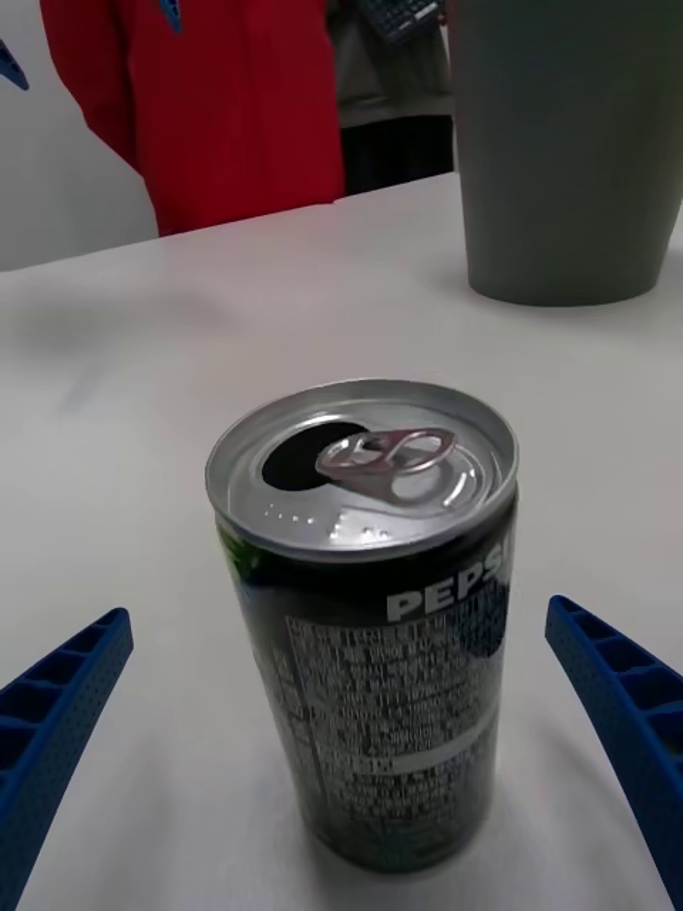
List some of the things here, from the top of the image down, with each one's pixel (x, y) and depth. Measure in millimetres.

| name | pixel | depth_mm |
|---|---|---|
| black keyboard | [396, 22] | 1313 |
| dark gray bin | [569, 113] | 353 |

